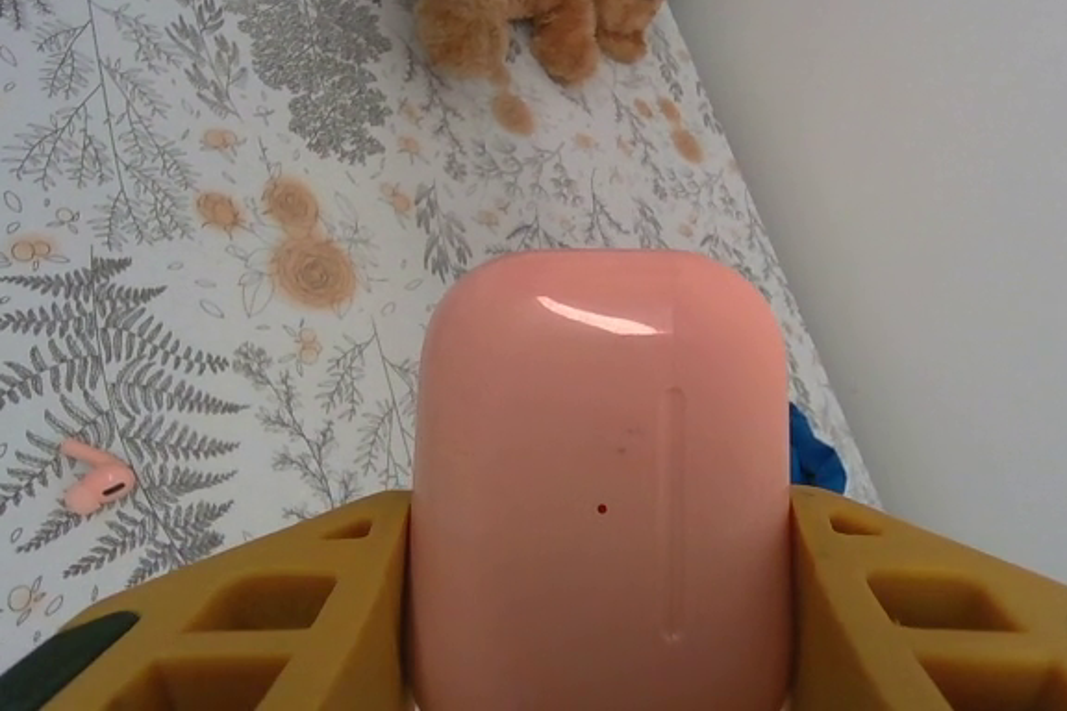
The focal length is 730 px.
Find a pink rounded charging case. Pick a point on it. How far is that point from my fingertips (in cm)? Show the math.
Where the fingertips would meet: pixel (599, 531), depth ≈ 9.4 cm
Pink rounded charging case: pixel (599, 558), depth ≈ 7.6 cm
Forward = object depth - fingertip depth = 7.6 - 9.4 = -1.8 cm
Right of the fingertips ≈ 0.0 cm
Down from the fingertips ≈ -0.3 cm
Total distance = sqrt(forward^2 + right^2 + down^2) = sqrt((-1.8)^2 + 0.0^2 + (-0.3)^2) = 1.8 cm
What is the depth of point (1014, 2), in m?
0.589
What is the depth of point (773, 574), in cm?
8.0
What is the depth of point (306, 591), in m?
0.071
